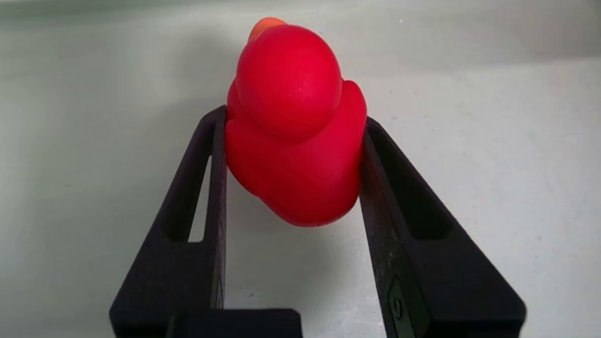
the red rubber duck at pixel (295, 108) measured width: 2 inches
the red rubber duck at pixel (295, 108) camera range: 4 inches
